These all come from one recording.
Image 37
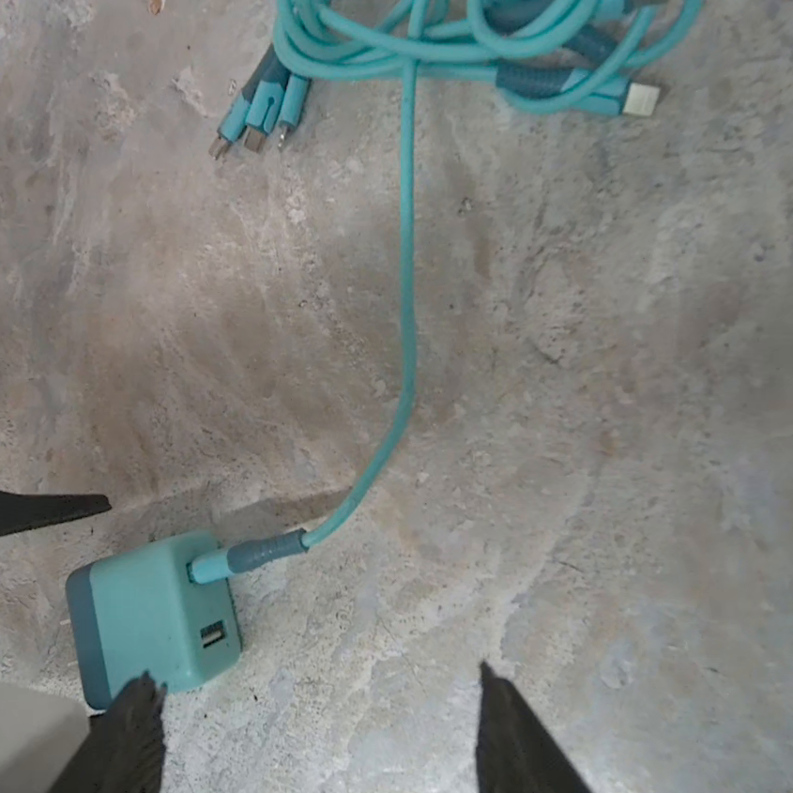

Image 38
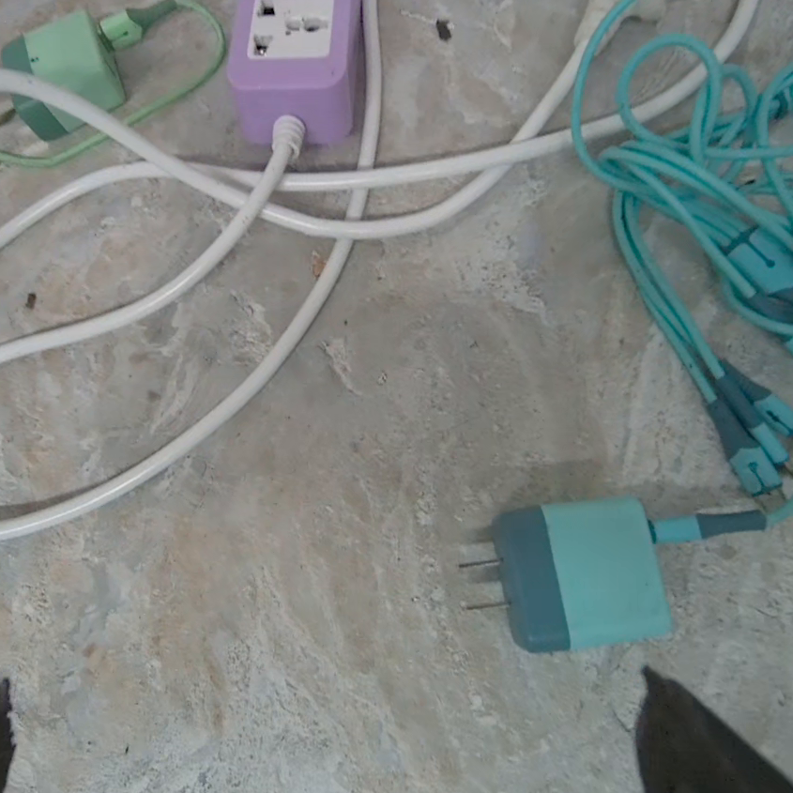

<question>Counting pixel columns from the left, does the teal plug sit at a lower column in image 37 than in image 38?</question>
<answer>yes</answer>
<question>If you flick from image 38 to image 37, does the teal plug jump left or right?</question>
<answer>left</answer>
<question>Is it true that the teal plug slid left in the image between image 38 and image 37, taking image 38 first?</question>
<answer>yes</answer>
